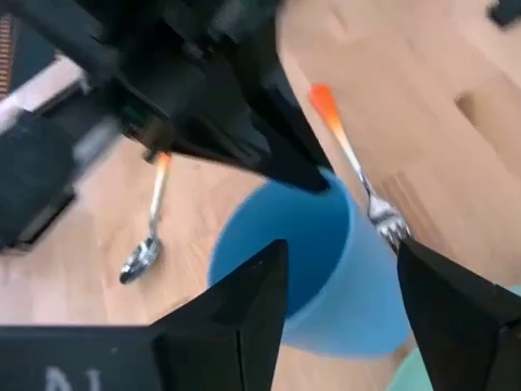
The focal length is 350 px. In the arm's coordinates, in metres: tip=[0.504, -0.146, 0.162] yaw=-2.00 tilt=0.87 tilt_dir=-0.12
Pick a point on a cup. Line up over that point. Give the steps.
Cup: at (345, 322)
Where the gripper would land: (369, 283)
Error right in the picture ~ -0.012 m
Error up in the picture ~ -0.013 m
Picture right, in the arm's axes = (cos(yaw), sin(yaw)) = (cos(-2.00), sin(-2.00)) = (-0.416, -0.909)
Picture up, in the arm's axes = (-sin(yaw), cos(yaw)) = (0.909, -0.416)
Move = error right * picture right + error up * picture up = -0.012 * (-0.416, -0.909) + (-0.013) * (0.909, -0.416) = (-0.007, 0.016) m
New position = tip + move = (0.504, -0.146) + (-0.007, 0.016) = (0.497, -0.130) m
Distance to move = sqrt((-0.007)**2 + 0.016**2) = 0.017 m
Lined up already (within 0.02 m)? 0.017 < 0.02, so yes
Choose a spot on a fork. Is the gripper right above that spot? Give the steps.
Fork: at (386, 217)
Where the gripper would land: (369, 283)
Error right in the picture ~ -0.005 m (measured in the arm's xy plane; from this camera angle, the point appears right of the landing spot)
Error up in the picture ~ 0.077 m
Picture right, in the arm's axes = (cos(yaw), sin(yaw)) = (cos(-2.00), sin(-2.00)) = (-0.416, -0.909)
Picture up, in the arm's axes = (-sin(yaw), cos(yaw)) = (0.909, -0.416)
Move = error right * picture right + error up * picture up = -0.005 * (-0.416, -0.909) + 0.077 * (0.909, -0.416) = (0.072, -0.027) m
New position = tip + move = (0.504, -0.146) + (0.072, -0.027) = (0.576, -0.173) m
Distance to move = sqrt(0.072**2 + (-0.027)**2) = 0.077 m
Lined up (within 0.02 m)? 0.077 >= 0.02, so no
